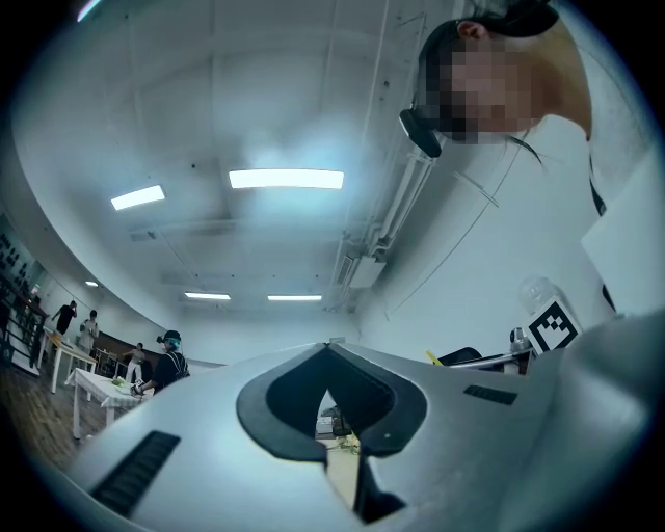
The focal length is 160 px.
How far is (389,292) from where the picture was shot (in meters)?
3.086

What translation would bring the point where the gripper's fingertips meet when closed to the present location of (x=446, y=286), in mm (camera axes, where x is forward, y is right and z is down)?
(1620, 1468, 208)

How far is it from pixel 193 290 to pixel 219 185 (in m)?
3.396

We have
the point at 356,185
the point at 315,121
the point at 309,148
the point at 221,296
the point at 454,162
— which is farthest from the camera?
the point at 221,296

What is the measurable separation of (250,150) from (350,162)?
58.14 inches

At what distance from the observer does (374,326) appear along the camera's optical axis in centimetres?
366.1

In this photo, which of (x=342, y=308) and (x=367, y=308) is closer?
(x=367, y=308)

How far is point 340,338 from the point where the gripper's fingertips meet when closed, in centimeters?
494.0

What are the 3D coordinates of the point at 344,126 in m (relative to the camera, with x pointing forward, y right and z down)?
(1.703, 0.183, -1.903)

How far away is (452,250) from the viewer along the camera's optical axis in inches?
64.46

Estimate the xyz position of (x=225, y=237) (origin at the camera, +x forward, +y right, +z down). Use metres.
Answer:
(2.525, -1.919, -0.522)

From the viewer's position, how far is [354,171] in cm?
221.9

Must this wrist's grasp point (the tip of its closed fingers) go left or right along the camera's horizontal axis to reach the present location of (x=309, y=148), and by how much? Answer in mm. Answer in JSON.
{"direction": "left", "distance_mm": 317}

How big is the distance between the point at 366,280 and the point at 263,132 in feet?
10.211

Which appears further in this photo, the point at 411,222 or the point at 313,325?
the point at 313,325

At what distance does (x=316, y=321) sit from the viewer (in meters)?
4.723

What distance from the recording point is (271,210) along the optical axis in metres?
2.533

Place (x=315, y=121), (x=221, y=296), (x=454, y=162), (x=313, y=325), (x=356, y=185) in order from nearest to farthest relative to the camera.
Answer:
(x=454, y=162) → (x=315, y=121) → (x=356, y=185) → (x=221, y=296) → (x=313, y=325)

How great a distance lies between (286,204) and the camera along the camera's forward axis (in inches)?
98.08

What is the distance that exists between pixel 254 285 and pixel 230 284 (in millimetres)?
673

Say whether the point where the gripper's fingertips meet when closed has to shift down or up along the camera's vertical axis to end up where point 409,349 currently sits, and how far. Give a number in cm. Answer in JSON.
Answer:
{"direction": "down", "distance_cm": 139.4}

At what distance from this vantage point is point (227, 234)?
2.489 meters

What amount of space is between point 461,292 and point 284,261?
3240mm

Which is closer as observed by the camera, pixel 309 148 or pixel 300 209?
pixel 309 148

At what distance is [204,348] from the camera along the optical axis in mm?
3561

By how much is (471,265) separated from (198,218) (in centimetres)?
426.9

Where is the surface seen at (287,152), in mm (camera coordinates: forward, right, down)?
(1897, -622, -1623)
